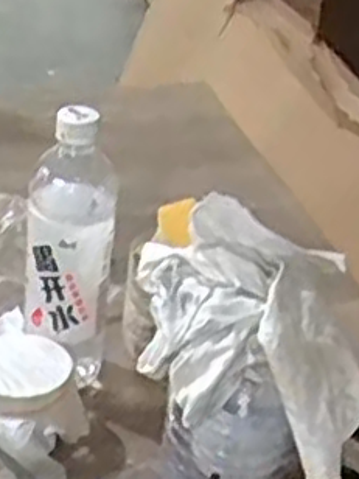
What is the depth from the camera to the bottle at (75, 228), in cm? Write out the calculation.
Edge pixels: (99, 113), (77, 383)
True size across the line of sight ~ 20.0 cm
Size in pixels = sqrt((99 - 77)**2 + (383 - 113)**2) = 271 px
Focal length ~ 910 px
Depth = focal length * true size / size in pixels = 910 * 20.0 / 271 = 67.2 cm
